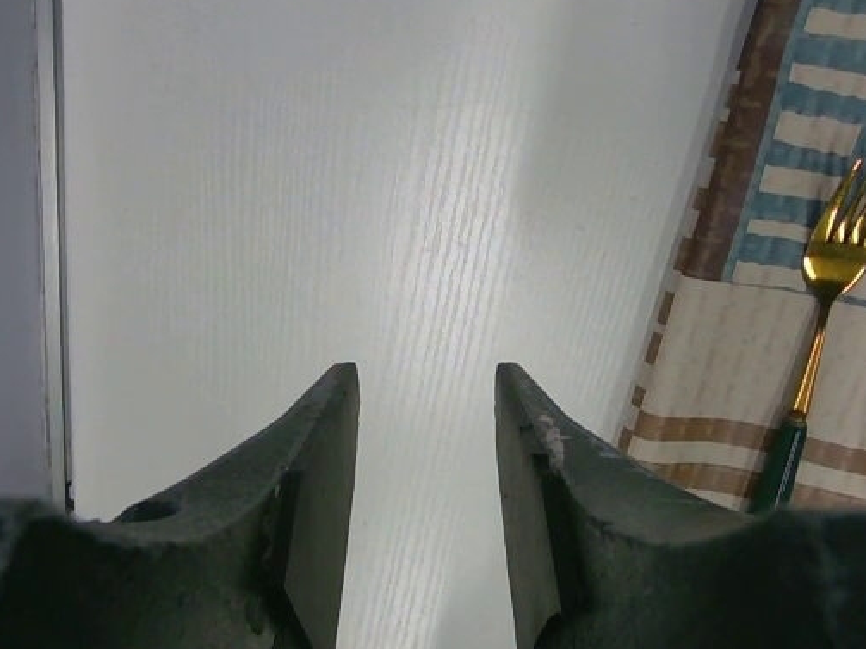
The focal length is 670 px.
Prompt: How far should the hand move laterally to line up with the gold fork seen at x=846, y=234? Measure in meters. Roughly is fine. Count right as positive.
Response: +0.16

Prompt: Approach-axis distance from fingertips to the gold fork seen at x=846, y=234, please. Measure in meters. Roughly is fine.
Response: 0.10

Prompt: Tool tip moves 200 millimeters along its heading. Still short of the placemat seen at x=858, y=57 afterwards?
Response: No.

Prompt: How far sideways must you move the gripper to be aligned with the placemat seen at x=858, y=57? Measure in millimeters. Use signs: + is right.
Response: +156

